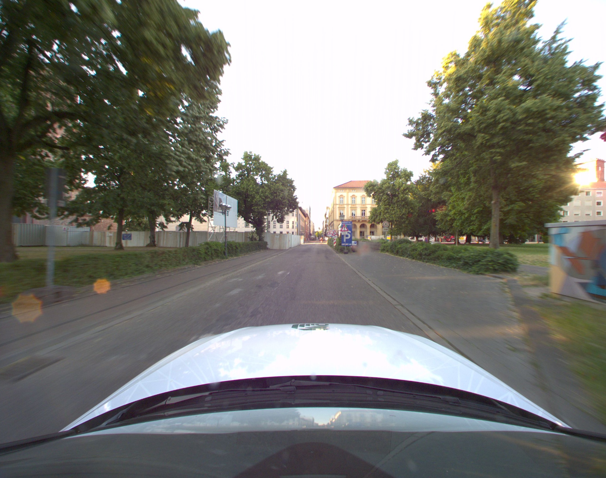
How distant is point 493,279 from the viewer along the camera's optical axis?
7915mm

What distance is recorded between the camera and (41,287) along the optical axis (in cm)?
542

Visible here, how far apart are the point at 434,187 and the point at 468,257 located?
24.1 ft

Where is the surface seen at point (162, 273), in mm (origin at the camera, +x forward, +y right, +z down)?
(9076, -5785, 1431)

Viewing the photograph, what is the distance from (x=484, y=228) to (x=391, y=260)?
12.3 metres

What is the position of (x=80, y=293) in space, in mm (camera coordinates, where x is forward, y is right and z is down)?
(5842, -5840, 1430)

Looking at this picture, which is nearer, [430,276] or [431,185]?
[430,276]

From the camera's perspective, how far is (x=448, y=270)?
1007cm

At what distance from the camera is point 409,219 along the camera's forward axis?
36.3m

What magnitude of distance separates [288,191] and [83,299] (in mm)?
21081

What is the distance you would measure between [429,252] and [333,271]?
6473mm

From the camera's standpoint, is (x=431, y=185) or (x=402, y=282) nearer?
(x=402, y=282)

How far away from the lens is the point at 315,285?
7472 mm

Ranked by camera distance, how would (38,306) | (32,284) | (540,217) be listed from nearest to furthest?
(38,306) → (32,284) → (540,217)

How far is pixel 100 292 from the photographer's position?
606 cm

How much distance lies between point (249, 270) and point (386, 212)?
27.7 m

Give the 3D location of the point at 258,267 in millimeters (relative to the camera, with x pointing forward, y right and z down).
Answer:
(12334, -2641, 1614)

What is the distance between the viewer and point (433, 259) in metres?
13.0

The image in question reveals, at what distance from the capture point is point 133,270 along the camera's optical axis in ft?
26.2

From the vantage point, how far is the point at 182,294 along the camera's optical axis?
6.45 m

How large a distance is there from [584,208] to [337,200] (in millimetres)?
75623

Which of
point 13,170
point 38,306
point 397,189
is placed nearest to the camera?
point 38,306

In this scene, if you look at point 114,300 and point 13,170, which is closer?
point 114,300
